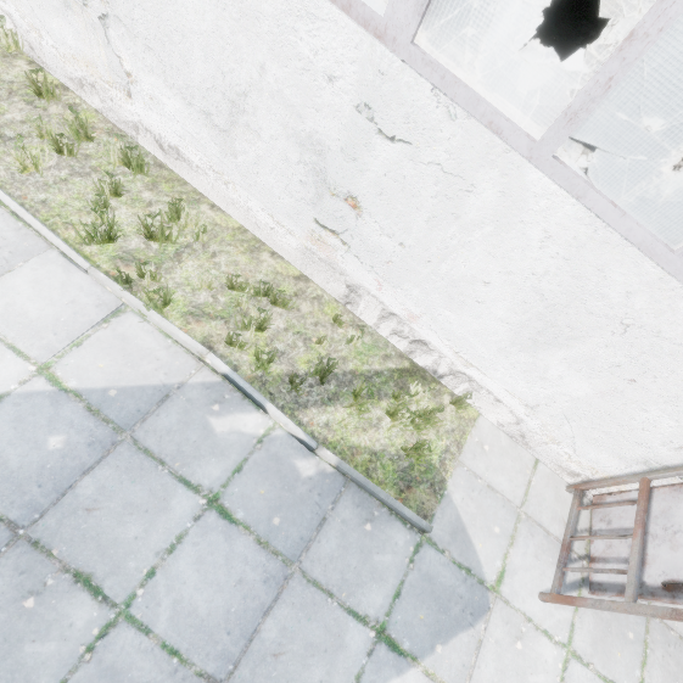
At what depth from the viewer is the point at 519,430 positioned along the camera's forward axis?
4.91 m

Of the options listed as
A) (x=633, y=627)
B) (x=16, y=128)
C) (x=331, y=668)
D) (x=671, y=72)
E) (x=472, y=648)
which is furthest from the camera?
(x=671, y=72)

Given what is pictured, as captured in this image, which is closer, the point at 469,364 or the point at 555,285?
the point at 555,285

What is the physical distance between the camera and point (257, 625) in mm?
3285

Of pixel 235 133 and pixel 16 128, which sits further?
pixel 16 128

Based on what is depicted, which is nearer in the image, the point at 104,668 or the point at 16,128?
the point at 104,668

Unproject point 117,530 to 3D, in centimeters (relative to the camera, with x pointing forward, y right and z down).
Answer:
(327, -189, 160)

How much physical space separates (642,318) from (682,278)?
421mm

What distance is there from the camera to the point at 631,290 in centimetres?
309

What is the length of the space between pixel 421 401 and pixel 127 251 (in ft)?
12.6

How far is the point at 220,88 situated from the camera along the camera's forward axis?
399cm

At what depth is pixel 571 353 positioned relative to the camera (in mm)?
3766

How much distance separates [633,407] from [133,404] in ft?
16.1

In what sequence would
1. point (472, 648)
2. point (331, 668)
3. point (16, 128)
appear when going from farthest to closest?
point (16, 128), point (472, 648), point (331, 668)

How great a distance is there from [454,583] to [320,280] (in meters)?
3.81

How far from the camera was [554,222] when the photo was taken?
10.1ft

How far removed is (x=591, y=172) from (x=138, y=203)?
978cm

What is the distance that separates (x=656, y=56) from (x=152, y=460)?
11.3 metres

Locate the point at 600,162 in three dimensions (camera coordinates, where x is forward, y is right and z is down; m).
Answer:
(8.39, 5.56, -3.82)

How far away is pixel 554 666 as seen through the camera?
3.92m

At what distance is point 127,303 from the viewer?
4189 millimetres

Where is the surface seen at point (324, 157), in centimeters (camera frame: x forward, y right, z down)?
(386, -16, -178)

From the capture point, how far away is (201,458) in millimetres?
3755
